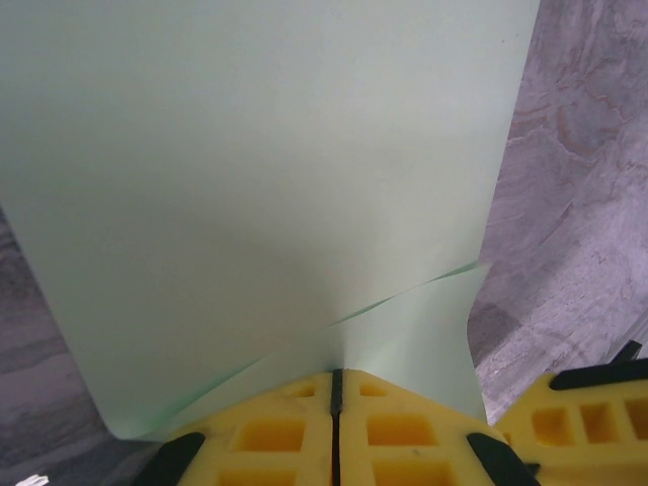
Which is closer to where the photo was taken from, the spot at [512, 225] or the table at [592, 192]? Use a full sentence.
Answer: Of the spot at [512, 225] and the table at [592, 192], the camera is closer to the spot at [512, 225].
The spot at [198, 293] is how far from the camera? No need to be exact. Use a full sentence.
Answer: The scene depth at the spot at [198, 293] is 62 mm.
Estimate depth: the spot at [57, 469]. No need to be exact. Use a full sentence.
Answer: The depth of the spot at [57, 469] is 58 mm.
